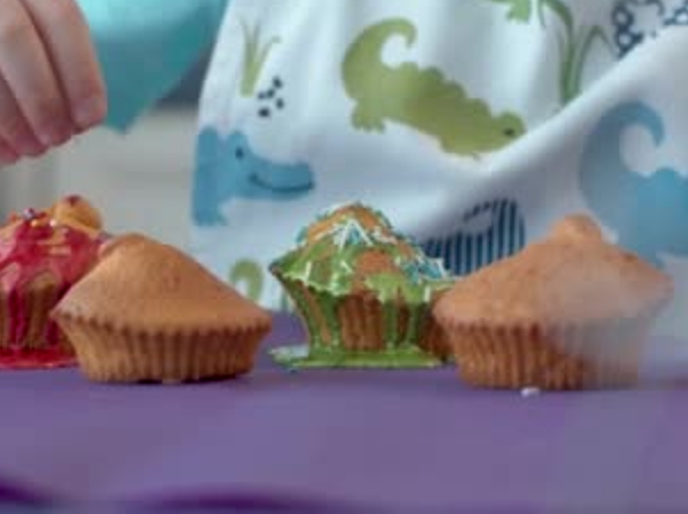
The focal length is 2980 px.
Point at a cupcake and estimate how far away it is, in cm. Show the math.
Location: (556, 314)
Edge pixels: (449, 336), (670, 288)
Apparent size = √((670 - 449)² + (336 - 288)²) = 226 px
True size ≈ 6.8 cm
Depth = focal length · true size / apparent size = 2980 · 6.8 / 226 = 89.7 cm
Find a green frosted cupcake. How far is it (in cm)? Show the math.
Location: (362, 293)
Edge pixels: (300, 234), (433, 366)
Apparent size = √((433 - 300)² + (366 - 234)²) = 187 px
True size ≈ 6.2 cm
Depth = focal length · true size / apparent size = 2980 · 6.2 / 187 = 98.8 cm
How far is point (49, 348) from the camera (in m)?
0.986
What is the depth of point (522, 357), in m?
0.881
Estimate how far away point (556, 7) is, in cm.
137.2
